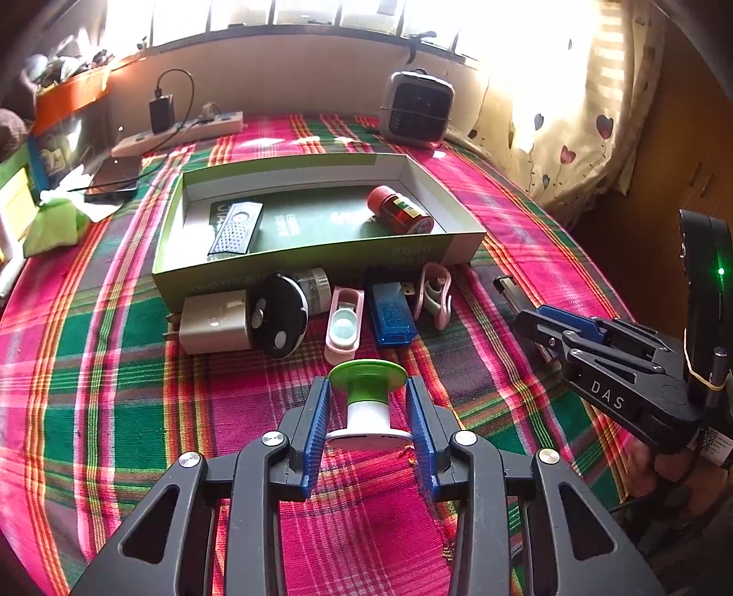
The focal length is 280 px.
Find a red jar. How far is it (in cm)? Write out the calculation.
Pixel: (399, 211)
Edge pixels: (387, 230), (409, 200)
Apparent size = sqrt((409 - 387)^2 + (230 - 200)^2) = 37 px
Actual size ≈ 3.1 cm
Depth = focal length * actual size / apparent size = 280 * 3.1 / 37 = 23.5 cm
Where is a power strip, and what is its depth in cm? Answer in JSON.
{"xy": [183, 131], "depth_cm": 33.2}
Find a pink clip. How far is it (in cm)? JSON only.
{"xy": [433, 294], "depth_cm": 18.7}
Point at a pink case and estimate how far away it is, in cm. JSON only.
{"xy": [344, 326], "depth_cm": 14.8}
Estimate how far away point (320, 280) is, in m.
0.159
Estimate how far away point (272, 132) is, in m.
0.387
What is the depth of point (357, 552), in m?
0.095
